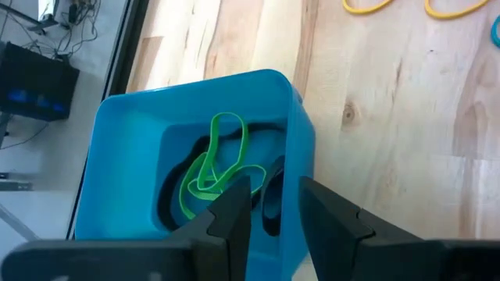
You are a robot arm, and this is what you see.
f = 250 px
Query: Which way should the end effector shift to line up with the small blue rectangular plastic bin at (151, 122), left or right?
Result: left
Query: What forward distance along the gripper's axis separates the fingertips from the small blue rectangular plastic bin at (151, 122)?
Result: roughly 5.9 in
